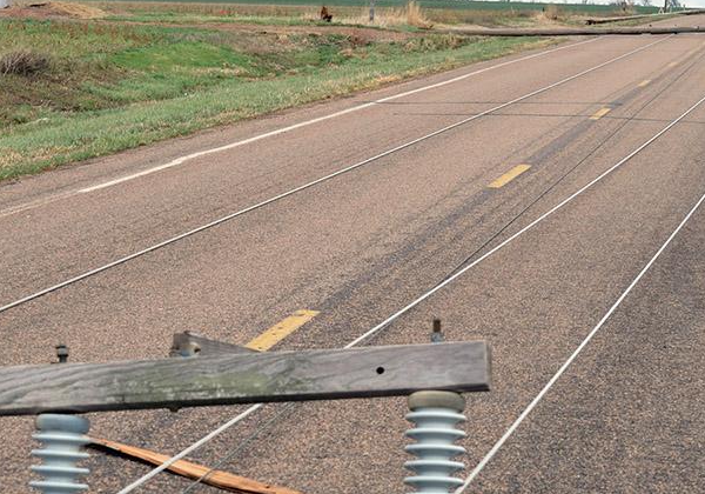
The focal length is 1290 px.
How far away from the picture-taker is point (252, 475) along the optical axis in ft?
19.1

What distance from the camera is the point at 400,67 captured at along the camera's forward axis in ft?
107

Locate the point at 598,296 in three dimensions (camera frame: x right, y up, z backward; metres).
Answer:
(1.81, -0.37, -9.65)

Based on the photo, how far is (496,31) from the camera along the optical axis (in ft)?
170

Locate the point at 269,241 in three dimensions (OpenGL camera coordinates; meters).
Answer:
(-0.73, 0.05, -11.36)

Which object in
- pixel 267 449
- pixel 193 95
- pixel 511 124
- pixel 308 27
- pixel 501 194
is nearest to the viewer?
pixel 267 449

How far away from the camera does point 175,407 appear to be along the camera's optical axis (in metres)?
4.21

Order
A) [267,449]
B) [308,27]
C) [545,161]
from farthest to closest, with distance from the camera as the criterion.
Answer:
1. [308,27]
2. [545,161]
3. [267,449]

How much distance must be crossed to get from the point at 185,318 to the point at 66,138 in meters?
10.9

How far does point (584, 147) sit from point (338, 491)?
517 inches

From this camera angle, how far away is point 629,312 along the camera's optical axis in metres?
9.21

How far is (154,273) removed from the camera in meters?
10.1

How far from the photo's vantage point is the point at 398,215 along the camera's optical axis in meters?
12.8

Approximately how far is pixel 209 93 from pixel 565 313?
20.2 meters

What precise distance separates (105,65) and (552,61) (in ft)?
40.2

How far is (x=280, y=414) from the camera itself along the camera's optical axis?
6697 mm

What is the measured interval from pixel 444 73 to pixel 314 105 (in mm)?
8577

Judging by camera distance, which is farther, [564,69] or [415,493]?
[564,69]

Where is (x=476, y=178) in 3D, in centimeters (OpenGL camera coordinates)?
(144, 80, -1520)

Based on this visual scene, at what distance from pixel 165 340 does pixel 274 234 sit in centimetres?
378

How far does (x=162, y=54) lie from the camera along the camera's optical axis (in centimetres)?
3656

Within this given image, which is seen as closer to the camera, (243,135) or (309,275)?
(309,275)

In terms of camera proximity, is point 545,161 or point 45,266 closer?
point 45,266
